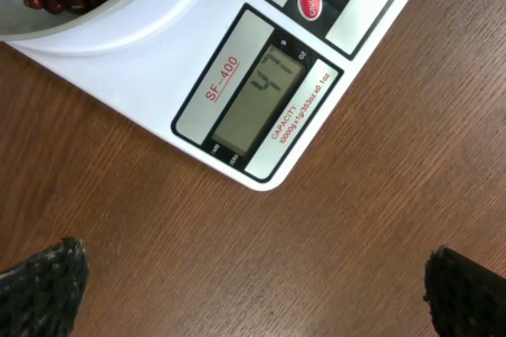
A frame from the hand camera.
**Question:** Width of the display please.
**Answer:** approx. 19 millimetres

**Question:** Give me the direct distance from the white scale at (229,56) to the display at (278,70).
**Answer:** approx. 24 millimetres

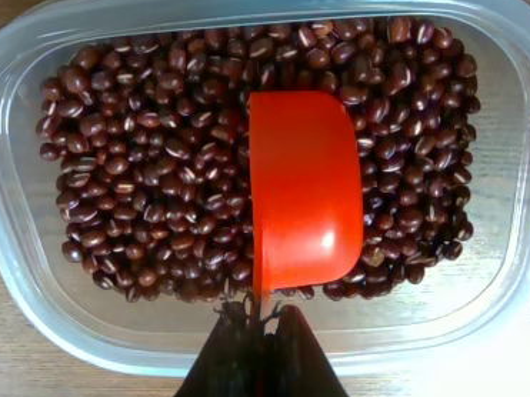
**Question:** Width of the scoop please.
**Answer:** approx. 29 millimetres

